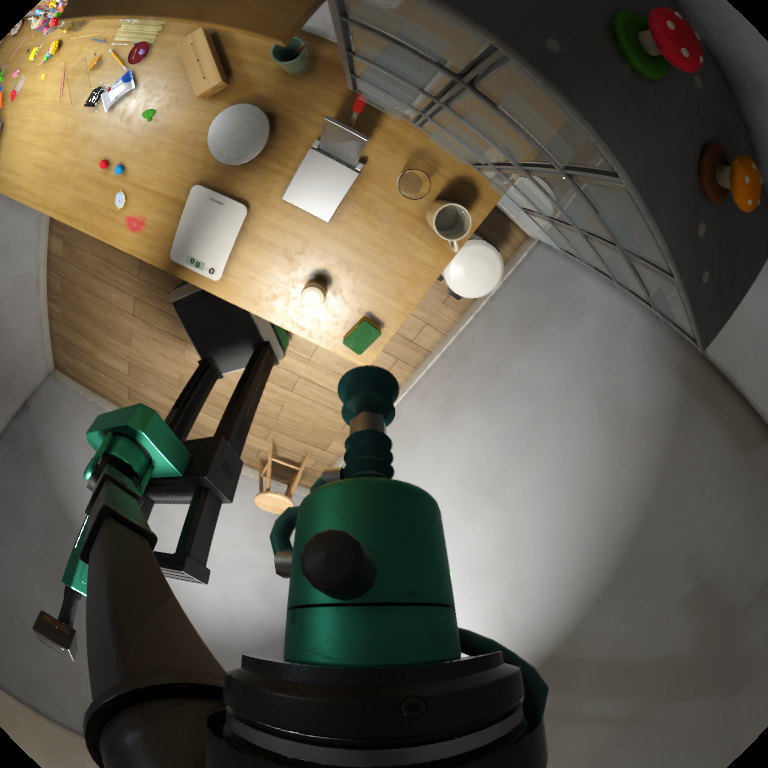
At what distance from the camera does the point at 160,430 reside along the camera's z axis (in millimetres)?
728

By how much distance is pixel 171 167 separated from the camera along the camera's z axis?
506 millimetres

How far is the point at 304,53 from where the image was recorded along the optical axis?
13.19 inches

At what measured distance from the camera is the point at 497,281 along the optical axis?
114.8 centimetres

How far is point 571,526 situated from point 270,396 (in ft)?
5.949

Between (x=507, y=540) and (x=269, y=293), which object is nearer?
(x=269, y=293)

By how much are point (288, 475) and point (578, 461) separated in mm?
2300

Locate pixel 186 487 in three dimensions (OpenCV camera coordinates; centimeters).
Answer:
(-61.8, 32.4, 79.8)

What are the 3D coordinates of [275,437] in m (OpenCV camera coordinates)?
(-0.809, 0.399, 2.195)

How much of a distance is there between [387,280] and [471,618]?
1.064m

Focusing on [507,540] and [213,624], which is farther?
[213,624]

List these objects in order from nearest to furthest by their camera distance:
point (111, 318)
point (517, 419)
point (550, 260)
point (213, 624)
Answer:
point (517, 419) < point (550, 260) < point (213, 624) < point (111, 318)

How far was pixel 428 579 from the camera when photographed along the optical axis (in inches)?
2.13

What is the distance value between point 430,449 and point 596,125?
1.410 m

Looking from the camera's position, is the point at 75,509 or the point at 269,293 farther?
the point at 75,509

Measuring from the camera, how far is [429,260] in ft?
2.386

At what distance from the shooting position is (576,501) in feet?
2.304

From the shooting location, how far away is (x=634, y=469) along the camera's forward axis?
587mm

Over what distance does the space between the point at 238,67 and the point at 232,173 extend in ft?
0.921

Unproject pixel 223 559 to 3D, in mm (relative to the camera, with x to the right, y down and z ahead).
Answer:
(-1143, 1250, 1758)

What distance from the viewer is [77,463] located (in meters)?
1.429

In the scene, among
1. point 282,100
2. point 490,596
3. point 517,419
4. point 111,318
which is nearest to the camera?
point 282,100

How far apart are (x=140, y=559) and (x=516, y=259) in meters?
1.695
